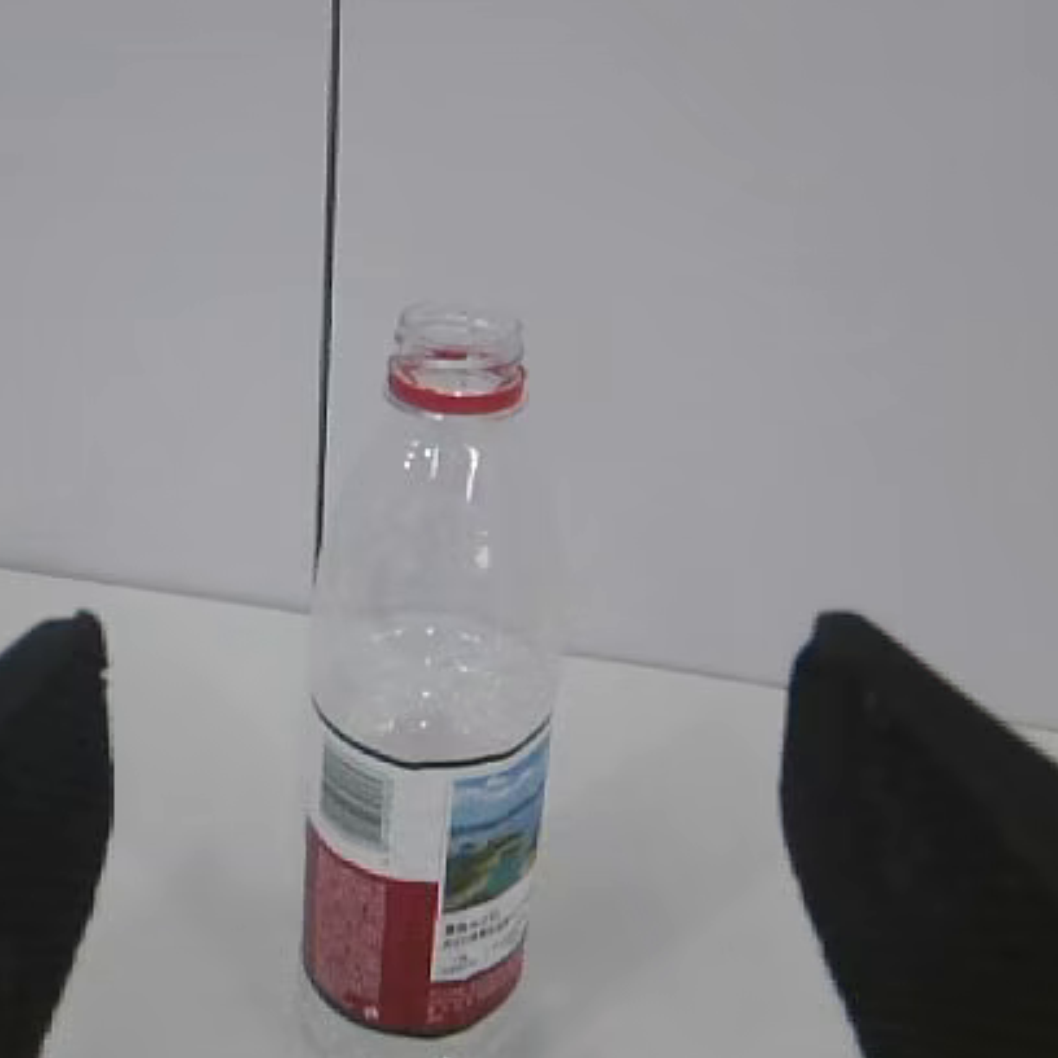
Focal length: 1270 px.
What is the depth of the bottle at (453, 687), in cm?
30.8
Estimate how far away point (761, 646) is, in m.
0.55
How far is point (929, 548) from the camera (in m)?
0.52
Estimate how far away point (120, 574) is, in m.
0.59
